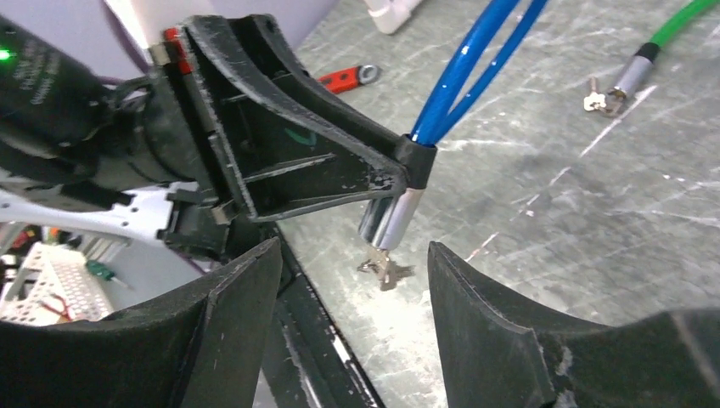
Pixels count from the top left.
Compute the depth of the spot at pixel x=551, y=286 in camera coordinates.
Roughly 35.6cm.
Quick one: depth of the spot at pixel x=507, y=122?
Roughly 43.3cm.
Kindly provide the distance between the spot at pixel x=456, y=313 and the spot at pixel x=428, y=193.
Roughly 36.2cm.
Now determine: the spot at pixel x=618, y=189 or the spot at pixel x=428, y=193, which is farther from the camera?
The spot at pixel x=428, y=193.
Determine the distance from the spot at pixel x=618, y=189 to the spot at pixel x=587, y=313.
Roughly 12.4cm.
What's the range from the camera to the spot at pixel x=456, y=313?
Roughly 9.8cm.
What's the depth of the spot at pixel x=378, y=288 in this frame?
Roughly 44.6cm.
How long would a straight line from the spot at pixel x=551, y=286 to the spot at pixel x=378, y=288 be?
Roughly 19.0cm.
